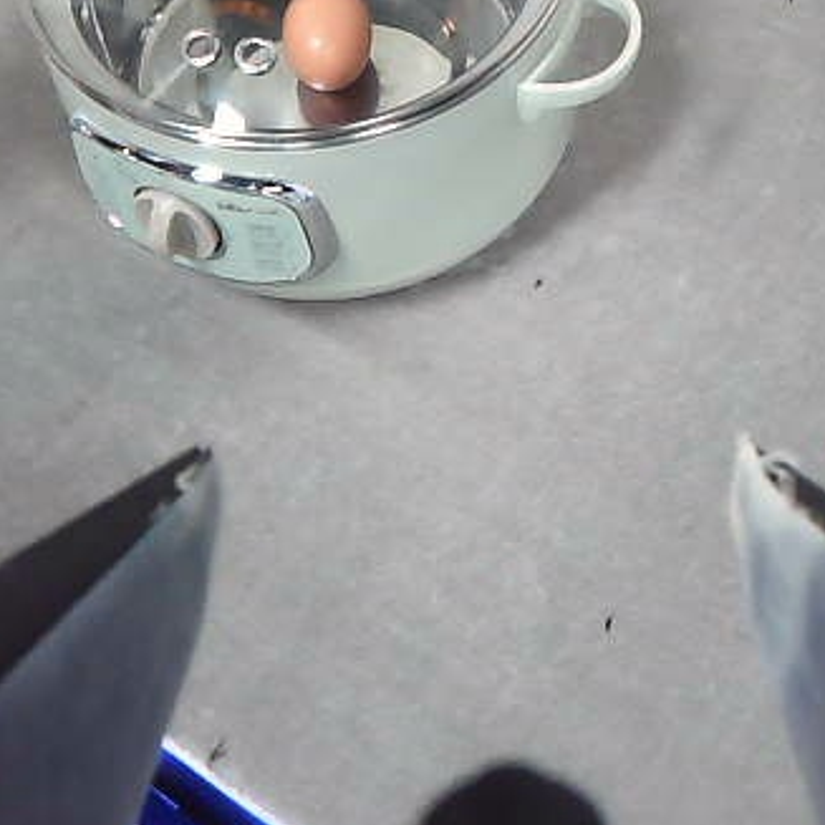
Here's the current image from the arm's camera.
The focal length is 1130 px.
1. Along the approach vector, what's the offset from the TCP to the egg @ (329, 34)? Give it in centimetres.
roughly 40.4 centimetres
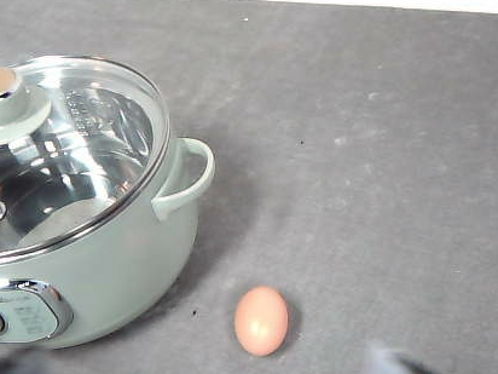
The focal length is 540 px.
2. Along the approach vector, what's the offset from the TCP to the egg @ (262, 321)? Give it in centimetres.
roughly 25.7 centimetres
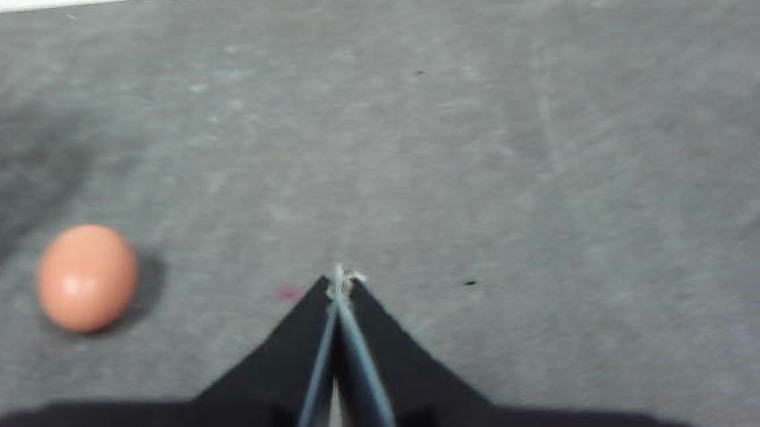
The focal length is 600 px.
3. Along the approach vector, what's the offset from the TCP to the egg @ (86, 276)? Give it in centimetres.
roughly 12.2 centimetres
